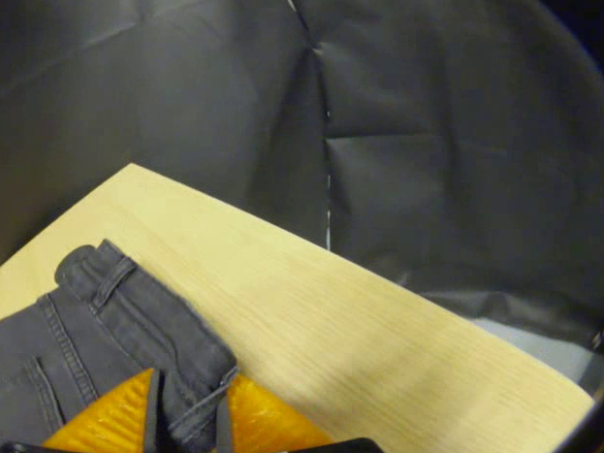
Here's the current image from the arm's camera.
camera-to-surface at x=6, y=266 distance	0.258 m
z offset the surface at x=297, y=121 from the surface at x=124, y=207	0.270 m
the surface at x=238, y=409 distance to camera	0.095 m
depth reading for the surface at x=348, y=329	0.143 m
